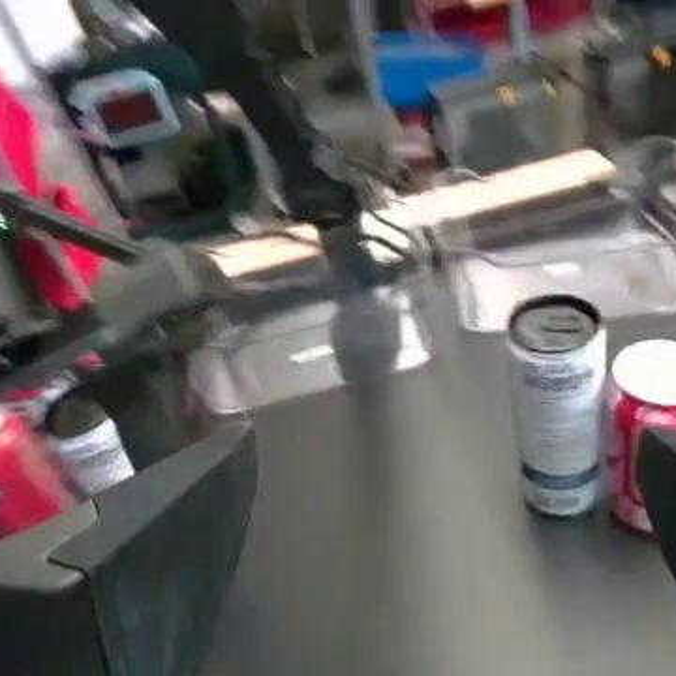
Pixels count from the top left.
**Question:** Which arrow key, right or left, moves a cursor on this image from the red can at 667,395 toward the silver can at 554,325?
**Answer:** Left

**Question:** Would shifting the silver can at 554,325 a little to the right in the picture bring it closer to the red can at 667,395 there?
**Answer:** Yes

